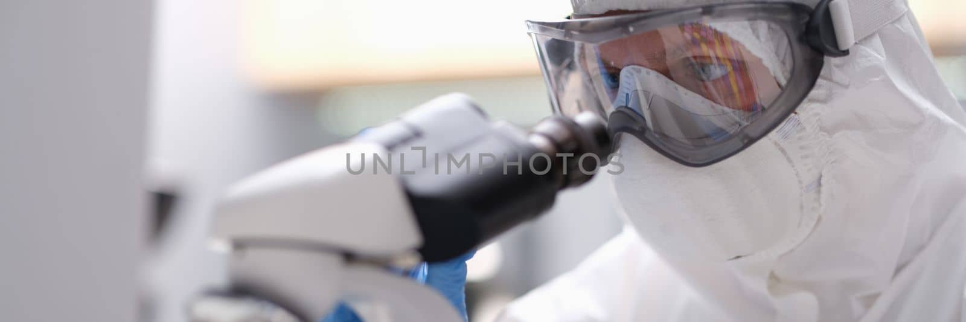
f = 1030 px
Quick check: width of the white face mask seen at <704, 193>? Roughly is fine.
12 cm
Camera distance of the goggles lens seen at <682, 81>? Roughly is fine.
53 cm
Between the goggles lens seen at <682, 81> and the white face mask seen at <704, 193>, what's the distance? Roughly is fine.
6 cm
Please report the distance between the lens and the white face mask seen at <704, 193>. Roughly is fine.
53 cm
